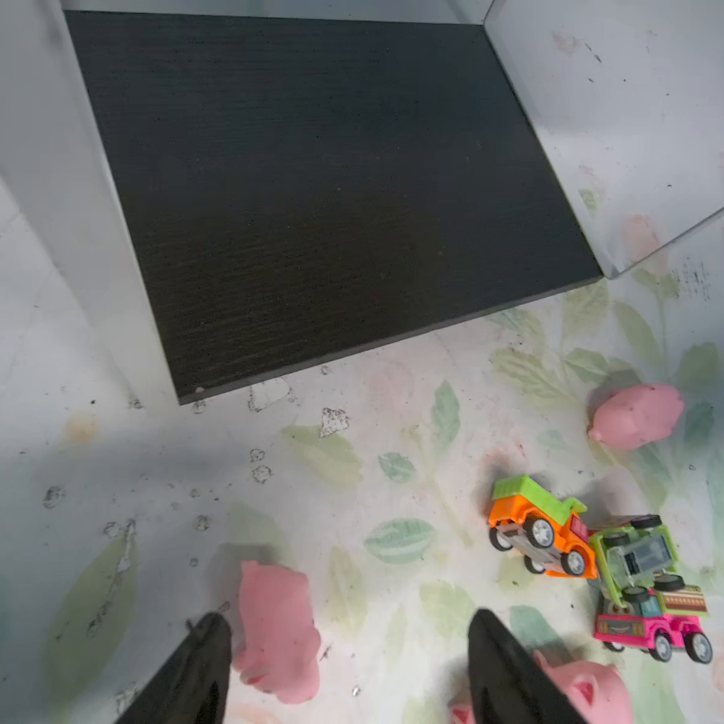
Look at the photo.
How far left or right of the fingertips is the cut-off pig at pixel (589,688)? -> Right: 4.1 inches.
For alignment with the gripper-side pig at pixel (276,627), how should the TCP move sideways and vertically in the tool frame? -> Left: 1.0 inches and down: 1.9 inches.
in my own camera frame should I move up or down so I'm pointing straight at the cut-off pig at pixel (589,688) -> Down.
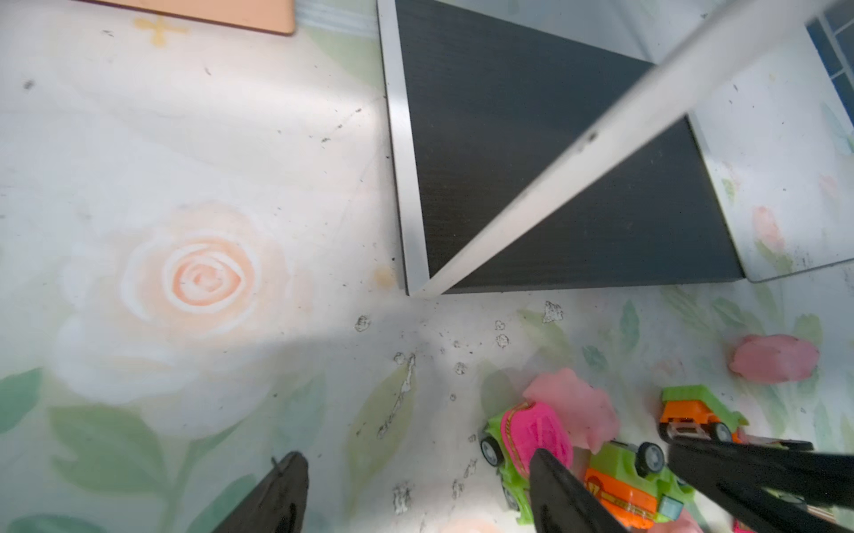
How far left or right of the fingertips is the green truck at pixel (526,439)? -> Right: 1.9 inches.
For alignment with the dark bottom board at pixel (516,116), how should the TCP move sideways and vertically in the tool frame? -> Right: 2.7 inches and up: 3.6 inches.
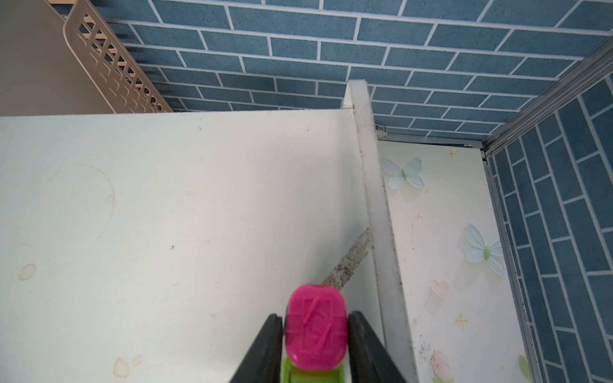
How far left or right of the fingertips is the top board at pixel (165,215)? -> Left: 3.6 inches.
